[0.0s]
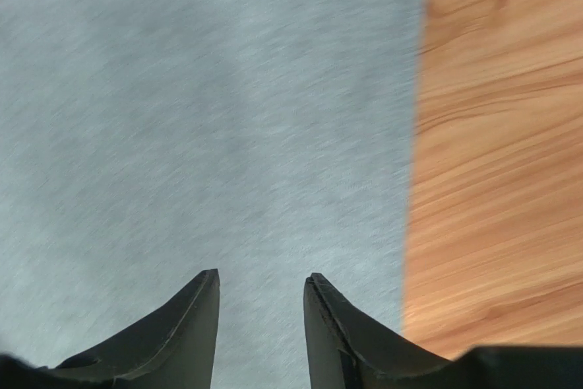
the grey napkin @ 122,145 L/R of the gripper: Left.
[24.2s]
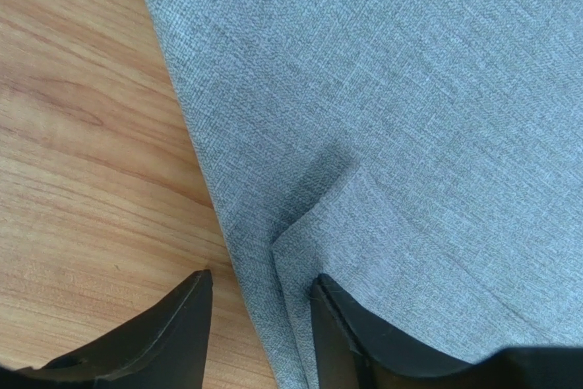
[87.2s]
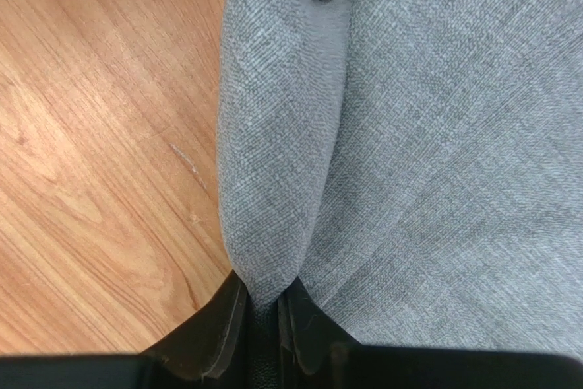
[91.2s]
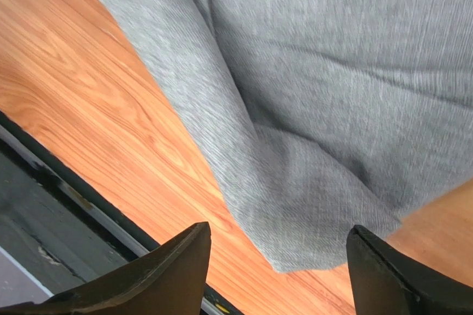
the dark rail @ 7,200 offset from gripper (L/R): 10.0 in left.
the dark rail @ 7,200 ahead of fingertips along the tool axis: 4.7 in.
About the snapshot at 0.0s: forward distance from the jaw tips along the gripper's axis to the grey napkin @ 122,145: 3.9 in.
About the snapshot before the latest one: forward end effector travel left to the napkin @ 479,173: 1.1 in.
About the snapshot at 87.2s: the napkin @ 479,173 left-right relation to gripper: Right.
